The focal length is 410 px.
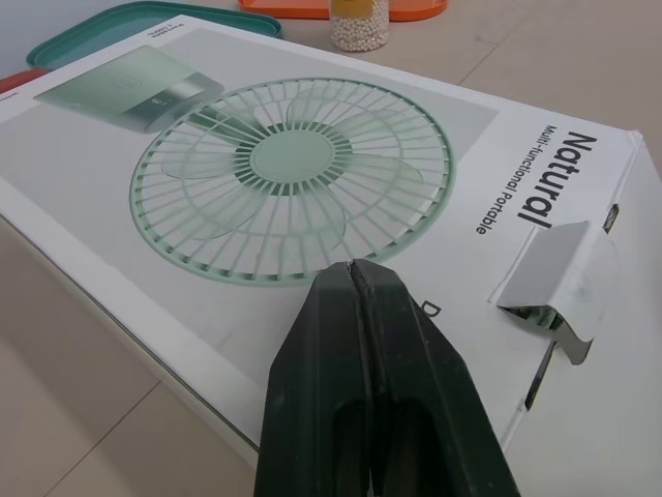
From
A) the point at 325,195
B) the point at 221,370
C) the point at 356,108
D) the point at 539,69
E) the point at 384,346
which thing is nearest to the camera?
the point at 384,346

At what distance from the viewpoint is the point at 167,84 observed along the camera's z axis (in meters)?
0.177

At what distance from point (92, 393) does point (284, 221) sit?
5.22 inches

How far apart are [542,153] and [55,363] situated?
22.4 centimetres

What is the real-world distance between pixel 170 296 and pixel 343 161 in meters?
0.068

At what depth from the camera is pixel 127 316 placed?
0.098 metres

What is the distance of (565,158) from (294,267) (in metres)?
0.093

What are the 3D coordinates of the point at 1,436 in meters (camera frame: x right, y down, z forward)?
(-0.139, 0.078, 0.169)

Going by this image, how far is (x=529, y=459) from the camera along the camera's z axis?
85 millimetres

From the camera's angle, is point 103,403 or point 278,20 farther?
point 278,20

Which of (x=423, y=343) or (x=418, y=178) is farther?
(x=418, y=178)

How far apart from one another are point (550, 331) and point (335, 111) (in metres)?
0.105

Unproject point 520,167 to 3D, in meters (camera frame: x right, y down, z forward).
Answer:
(0.058, -0.026, 0.127)

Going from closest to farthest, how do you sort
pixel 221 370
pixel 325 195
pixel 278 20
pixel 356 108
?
pixel 221 370 → pixel 325 195 → pixel 356 108 → pixel 278 20

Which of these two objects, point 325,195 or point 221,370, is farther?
point 325,195

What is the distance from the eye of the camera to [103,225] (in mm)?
120

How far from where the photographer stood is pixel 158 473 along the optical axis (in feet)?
0.502

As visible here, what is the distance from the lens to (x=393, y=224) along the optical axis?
0.113m

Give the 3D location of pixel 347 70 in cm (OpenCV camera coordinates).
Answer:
(0.6, -7.7, 17.5)

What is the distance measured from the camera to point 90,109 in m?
0.166

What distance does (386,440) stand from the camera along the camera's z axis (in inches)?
2.46

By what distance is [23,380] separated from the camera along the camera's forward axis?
186 mm
